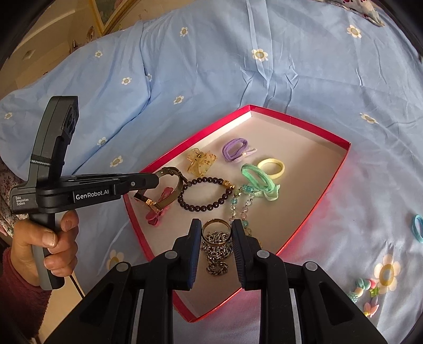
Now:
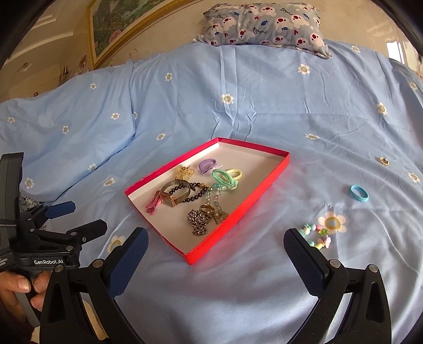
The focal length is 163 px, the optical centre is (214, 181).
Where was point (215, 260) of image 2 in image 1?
[233, 320]
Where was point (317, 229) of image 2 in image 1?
[371, 288]
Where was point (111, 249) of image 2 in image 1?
[110, 267]
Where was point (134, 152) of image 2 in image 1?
[147, 120]
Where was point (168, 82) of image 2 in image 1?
[183, 37]
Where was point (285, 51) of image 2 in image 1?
[329, 7]
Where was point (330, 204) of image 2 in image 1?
[391, 241]
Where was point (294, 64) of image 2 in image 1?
[342, 23]
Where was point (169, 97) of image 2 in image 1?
[186, 54]
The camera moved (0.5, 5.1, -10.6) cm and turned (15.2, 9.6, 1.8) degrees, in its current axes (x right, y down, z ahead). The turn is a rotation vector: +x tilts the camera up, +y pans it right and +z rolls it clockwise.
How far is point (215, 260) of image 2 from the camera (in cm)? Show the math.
In image 1: (233, 320)
Lens distortion: too large to triangulate
Depth ≈ 17.5 cm
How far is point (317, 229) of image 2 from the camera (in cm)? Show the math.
In image 1: (371, 288)
Lens distortion: too large to triangulate
Depth ≈ 17.5 cm
